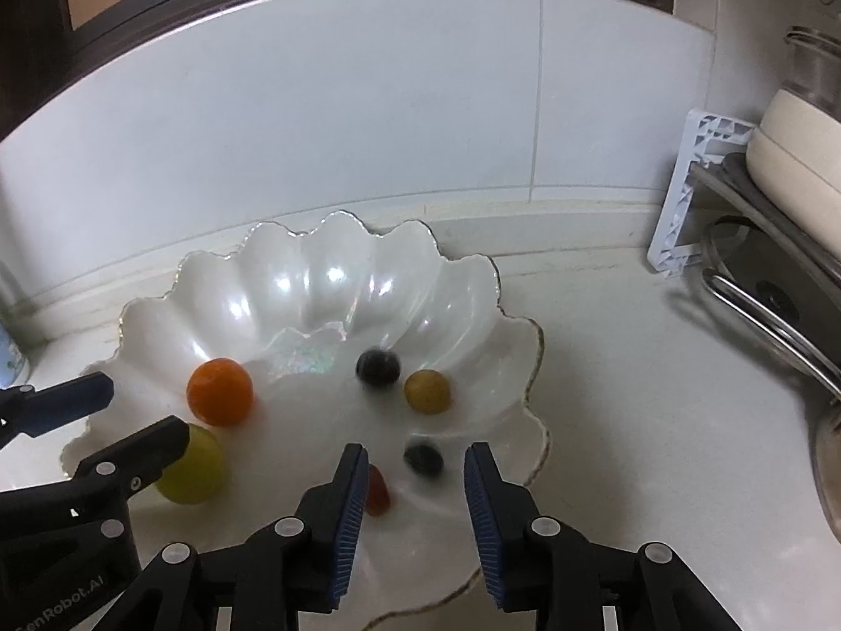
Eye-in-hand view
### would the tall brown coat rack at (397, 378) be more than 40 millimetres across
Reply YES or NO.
This photo doesn't show any tall brown coat rack.

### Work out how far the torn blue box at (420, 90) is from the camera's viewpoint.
I can't tell, because I don't see any torn blue box.

### Depth estimate for the white rack, please.
~242 millimetres

### Give a pixel on a dark round fruit, and its distance along the optical axis in mm.
(377, 367), 239 millimetres

